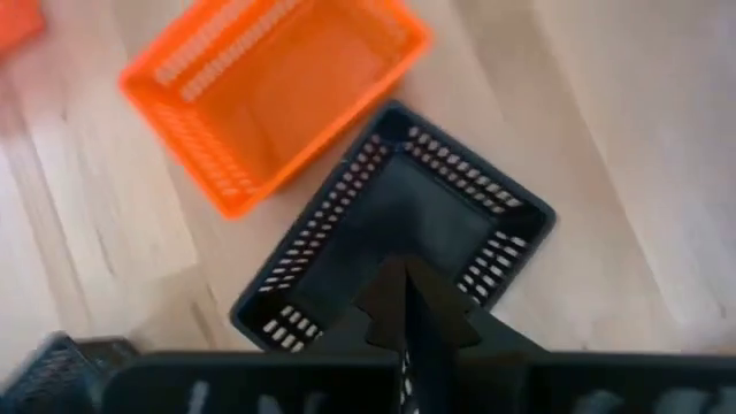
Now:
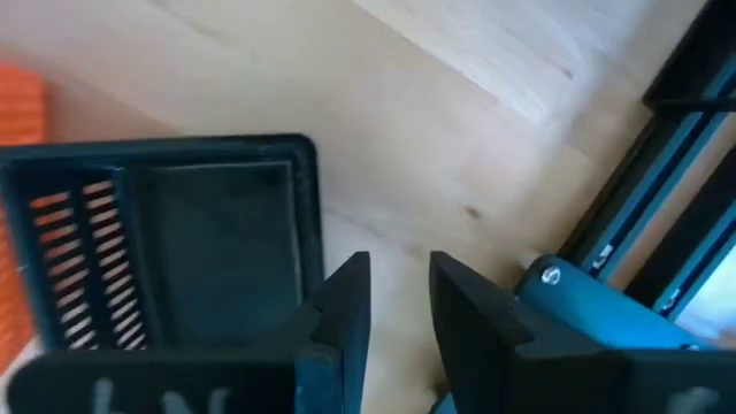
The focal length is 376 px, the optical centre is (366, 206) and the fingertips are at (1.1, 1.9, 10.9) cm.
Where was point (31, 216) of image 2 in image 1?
[367, 141]
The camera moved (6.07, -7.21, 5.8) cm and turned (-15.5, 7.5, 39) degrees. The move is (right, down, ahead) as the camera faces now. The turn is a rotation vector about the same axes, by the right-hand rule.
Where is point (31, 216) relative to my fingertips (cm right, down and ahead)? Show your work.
Same point in image 1: (367, 141)
Lens distortion: small
Without the rotation = (367, 141) rotated by (15.5, -7.5, -39) degrees = (238, 68)
Parallax in x = 238 − 31 = 207 px
Pixels from centre = 238 − 366 = -128 px
Depth = (focal length × move right − pixels from centre × move ahead) ÷ parallax = (376 × 6.07 − (-128) × 5.8) ÷ 207 = (2282.32 − (-742.4)) ÷ 207 = 3024.72 ÷ 207 = 14.6 cm
Right of the camera ≈ -13.2 cm
Down from the camera ≈ 0.4 cm
From the fingertips = (right, down, depth) − fingertips = (-13.2, 0.4, 14.6) − (1.1, 1.9, 10.9) = (-14.3, -1.5, 3.7) cm
Between the fingers? no
